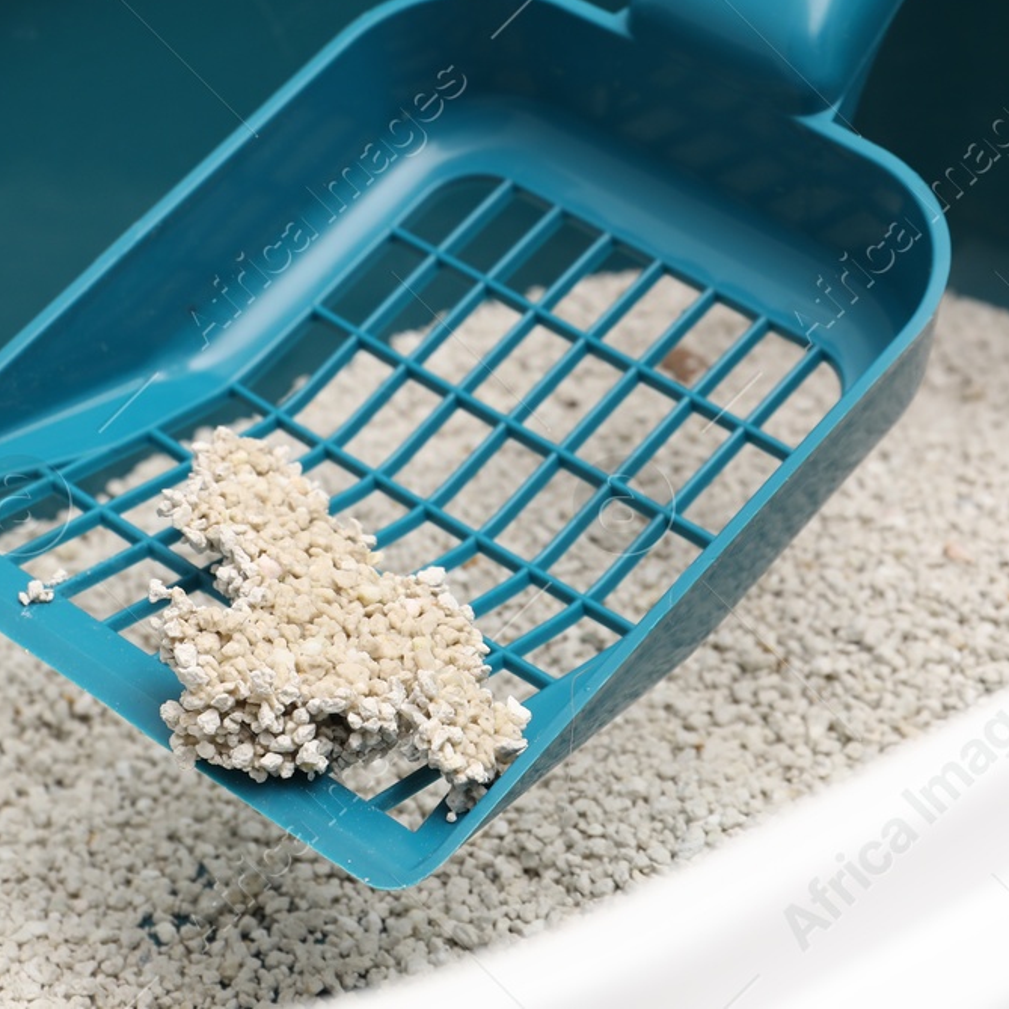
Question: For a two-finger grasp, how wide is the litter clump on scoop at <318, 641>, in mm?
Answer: about 32 mm

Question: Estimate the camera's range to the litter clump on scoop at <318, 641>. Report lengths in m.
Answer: about 0.341 m

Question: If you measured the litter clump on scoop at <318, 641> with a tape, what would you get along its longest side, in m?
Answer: about 0.053 m

